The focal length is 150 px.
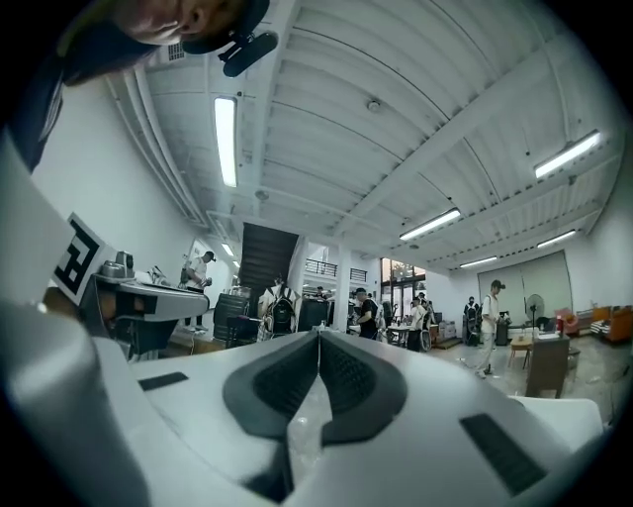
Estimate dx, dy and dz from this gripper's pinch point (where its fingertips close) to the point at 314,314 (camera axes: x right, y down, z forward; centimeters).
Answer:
(-9.2, 120.2, 298.1)

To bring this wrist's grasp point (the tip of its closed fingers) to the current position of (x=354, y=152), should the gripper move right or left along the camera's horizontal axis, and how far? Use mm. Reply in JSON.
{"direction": "right", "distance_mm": 445}

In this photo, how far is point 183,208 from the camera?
2350 millimetres

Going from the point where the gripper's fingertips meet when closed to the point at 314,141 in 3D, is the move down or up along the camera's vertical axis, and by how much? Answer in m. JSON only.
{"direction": "up", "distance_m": 1.396}

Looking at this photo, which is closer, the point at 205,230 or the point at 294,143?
the point at 294,143

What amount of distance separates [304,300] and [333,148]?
110.52 inches

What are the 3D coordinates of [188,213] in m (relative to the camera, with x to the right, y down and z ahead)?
(-2.810, -0.921, 2.559)

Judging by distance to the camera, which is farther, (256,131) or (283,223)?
(283,223)

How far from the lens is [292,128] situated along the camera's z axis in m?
1.345

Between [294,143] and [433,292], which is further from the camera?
[433,292]

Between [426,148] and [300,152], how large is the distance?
1.500 meters

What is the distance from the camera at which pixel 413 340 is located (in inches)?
119.26

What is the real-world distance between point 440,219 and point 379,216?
112.7cm

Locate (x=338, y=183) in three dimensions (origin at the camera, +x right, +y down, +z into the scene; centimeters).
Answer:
(30.6, -110.0, 212.8)

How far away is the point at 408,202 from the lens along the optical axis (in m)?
2.255

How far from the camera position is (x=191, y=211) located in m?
2.423

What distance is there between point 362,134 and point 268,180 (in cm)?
152.6

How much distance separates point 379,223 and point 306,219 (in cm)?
157.5

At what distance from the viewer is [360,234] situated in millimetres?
3528

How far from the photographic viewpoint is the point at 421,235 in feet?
10.163

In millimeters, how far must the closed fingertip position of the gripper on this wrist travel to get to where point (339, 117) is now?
1841

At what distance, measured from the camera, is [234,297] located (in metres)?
2.644

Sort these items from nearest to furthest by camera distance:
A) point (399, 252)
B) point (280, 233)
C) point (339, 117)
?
point (339, 117), point (280, 233), point (399, 252)

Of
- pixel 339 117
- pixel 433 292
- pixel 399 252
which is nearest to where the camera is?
pixel 339 117

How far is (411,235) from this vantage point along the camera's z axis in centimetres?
252.9

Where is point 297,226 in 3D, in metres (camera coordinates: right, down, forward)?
(-0.455, -0.633, 3.121)

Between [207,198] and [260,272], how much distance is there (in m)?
2.324
